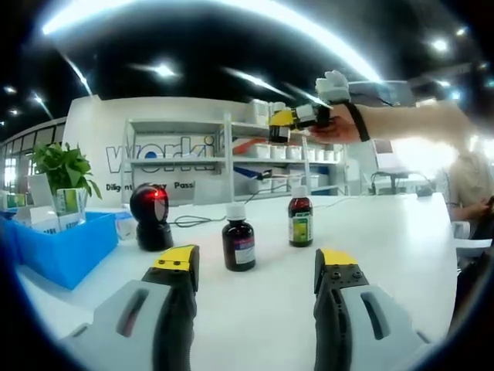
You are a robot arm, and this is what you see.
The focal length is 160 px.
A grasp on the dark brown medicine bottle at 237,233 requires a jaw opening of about forty-three millimetres.
